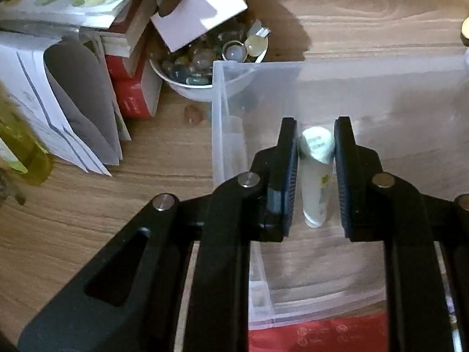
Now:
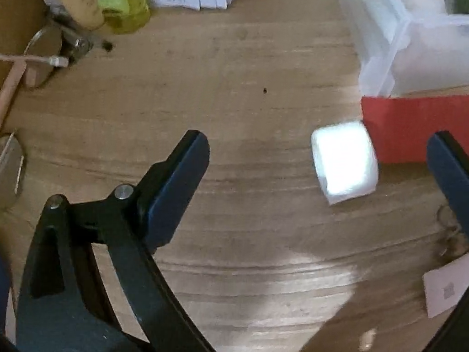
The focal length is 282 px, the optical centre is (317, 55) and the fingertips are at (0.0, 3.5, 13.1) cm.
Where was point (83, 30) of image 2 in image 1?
[2, 172]
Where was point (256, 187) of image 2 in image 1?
out of view
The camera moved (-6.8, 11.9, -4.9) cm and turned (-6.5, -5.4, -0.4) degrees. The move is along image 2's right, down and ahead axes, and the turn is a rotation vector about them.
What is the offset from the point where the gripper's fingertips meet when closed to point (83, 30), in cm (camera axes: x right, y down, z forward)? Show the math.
In image 1: (2, 172)
Lens distortion: too large to triangulate
Depth by eye ≈ 19.8 cm
Right of the camera ≈ -22.2 cm
Down from the camera ≈ -2.4 cm
From the fingertips = (right, down, depth) - fingertips = (-22.2, -2.4, 19.8) - (0.0, 3.5, 13.1) = (-22.2, -5.9, 6.7) cm
Between the fingers? no
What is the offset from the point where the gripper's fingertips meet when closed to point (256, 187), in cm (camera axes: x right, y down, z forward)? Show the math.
In image 1: out of view, so can't triangulate
Depth by eye ≈ 14.4 cm
Right of the camera ≈ -3.4 cm
Down from the camera ≈ 7.4 cm
From the fingertips = (right, down, depth) - fingertips = (-3.4, 7.4, 14.4) - (0.0, 3.5, 13.1) = (-3.4, 3.9, 1.3) cm
Between the fingers? no
